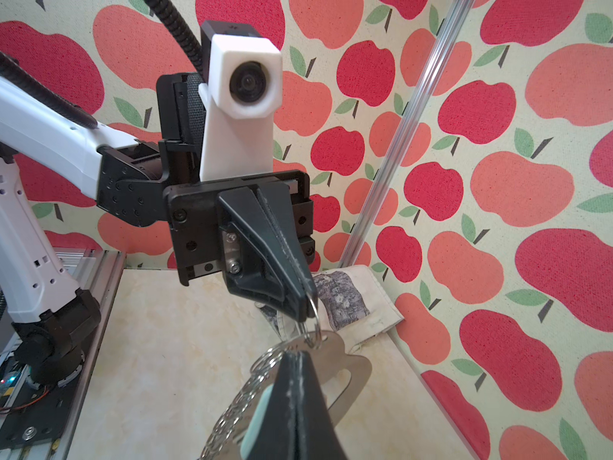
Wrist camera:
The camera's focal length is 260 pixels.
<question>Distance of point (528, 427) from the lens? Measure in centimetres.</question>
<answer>52.7 cm.</answer>
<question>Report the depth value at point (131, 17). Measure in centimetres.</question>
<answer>45.8 cm.</answer>
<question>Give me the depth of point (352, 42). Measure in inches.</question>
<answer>24.3 in.</answer>
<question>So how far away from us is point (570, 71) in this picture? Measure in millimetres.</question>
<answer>493 mm.</answer>
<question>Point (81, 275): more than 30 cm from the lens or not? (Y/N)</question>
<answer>Y.</answer>
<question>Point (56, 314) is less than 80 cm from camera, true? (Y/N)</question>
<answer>Y.</answer>
